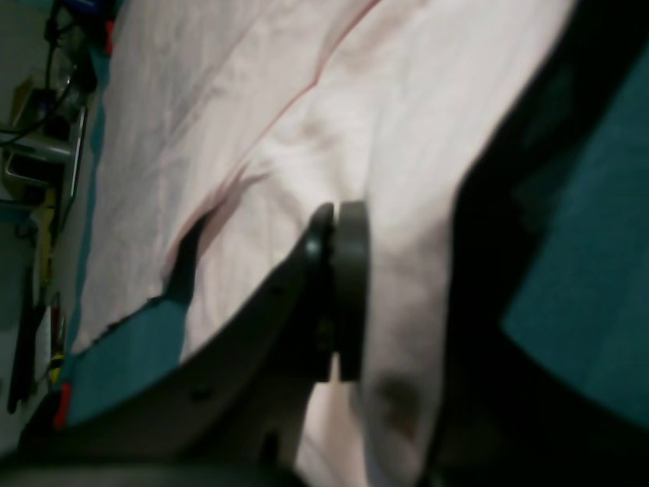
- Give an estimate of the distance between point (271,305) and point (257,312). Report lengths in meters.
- 0.003 meters
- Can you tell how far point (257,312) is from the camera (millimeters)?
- 79 millimeters
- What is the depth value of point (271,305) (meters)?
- 0.080 meters
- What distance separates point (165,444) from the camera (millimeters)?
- 52 millimeters
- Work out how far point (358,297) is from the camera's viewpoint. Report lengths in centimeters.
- 9.4 centimeters
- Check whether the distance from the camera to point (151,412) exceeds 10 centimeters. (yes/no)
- no
